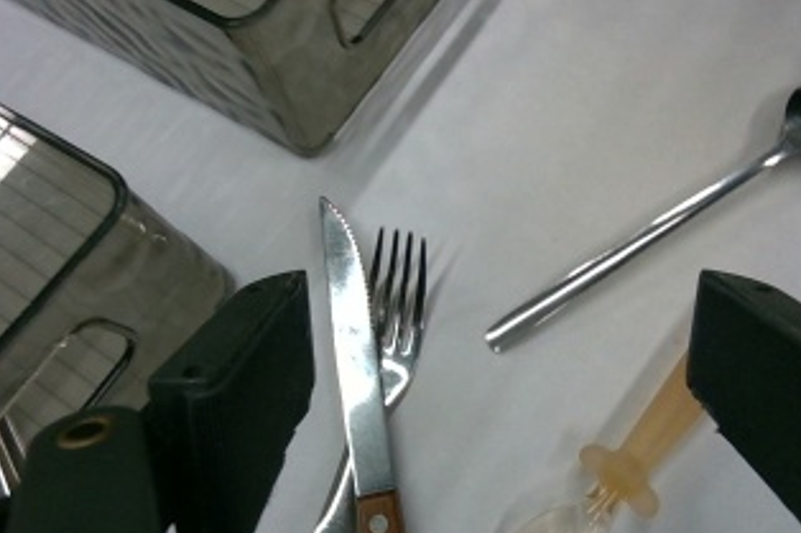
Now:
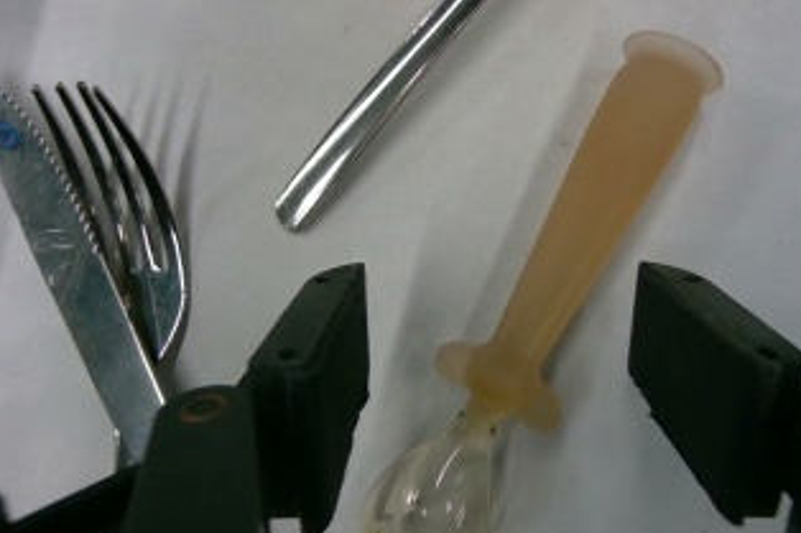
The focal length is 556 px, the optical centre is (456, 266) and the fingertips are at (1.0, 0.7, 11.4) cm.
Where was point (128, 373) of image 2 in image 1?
[368, 410]
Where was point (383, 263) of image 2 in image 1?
[548, 386]
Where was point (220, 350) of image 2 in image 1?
[425, 415]
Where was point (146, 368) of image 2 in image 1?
[380, 410]
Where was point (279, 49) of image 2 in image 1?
[511, 240]
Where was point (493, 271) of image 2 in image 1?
[617, 408]
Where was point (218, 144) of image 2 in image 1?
[458, 284]
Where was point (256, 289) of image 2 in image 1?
[459, 380]
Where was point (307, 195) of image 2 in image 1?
[508, 330]
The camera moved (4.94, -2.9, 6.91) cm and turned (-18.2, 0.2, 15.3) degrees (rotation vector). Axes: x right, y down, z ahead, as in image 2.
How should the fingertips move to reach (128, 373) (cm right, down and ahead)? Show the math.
Same point in image 1: (368, 410)
Lens distortion: small
Corrected for the turn = (368, 410) rotated by (18.2, -0.2, -15.3) degrees = (386, 250)
Disparity in x = 386 − 128 = 258 px
Pixels from centre = 386 − 456 = -70 px
Depth = (focal length × move right − pixels from centre × move ahead) / disparity = (556 × 4.94 − (-70) × 6.91) / 258 = (2746.64 − (-483.7)) / 258 = 3230.34 / 258 = 12.5 cm
Right of the camera = (x − centre x) × depth / focal length = (128 − 456) × 12.5 / 556 = -7.4 cm
Down from the camera = (y − centre y) × depth / focal length = (373 − 266) × 12.5 / 556 = 2.4 cm
From the fingertips = (right, down, depth) − fingertips = (-7.4, 2.4, 12.5) − (1.0, 0.7, 11.4) = (-8.4, 1.7, 1.1) cm
If I closed now, would that point be between the fingertips? no
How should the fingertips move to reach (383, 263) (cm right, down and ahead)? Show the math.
Same point in image 1: (548, 386)
Lens distortion: small
Corrected for the turn = (548, 386) rotated by (18.2, -0.2, -15.3) degrees = (550, 181)
Disparity in x = 550 − 383 = 167 px
Pixels from centre = 550 − 456 = 94 px
Depth = (focal length × move right − pixels from centre × move ahead) / disparity = (556 × 4.94 − 94 × 6.91) / 167 = (2746.64 − 649.54) / 167 = 2097.1 / 167 = 12.6 cm
Right of the camera = (x − centre x) × depth / focal length = (383 − 456) × 12.6 / 556 = -1.7 cm
Down from the camera = (y − centre y) × depth / focal length = (263 − 266) × 12.6 / 556 = -0.1 cm
From the fingertips = (right, down, depth) − fingertips = (-1.7, -0.1, 12.6) − (1.0, 0.7, 11.4) = (-2.7, -0.8, 1.2) cm
If I closed now, would that point be between the fingertips? maybe
